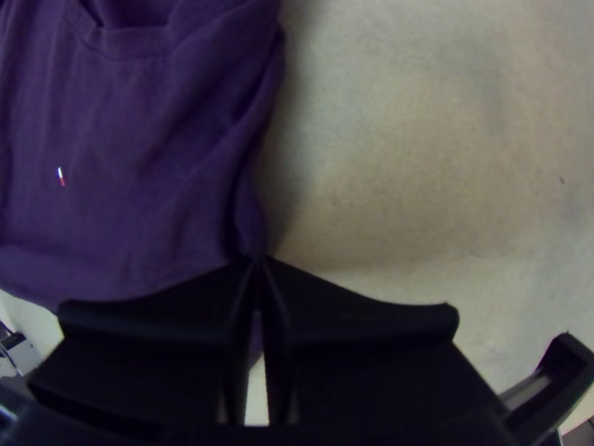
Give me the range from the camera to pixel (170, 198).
about 10.7cm
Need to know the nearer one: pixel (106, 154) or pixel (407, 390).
pixel (407, 390)
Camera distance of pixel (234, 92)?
about 8.9cm
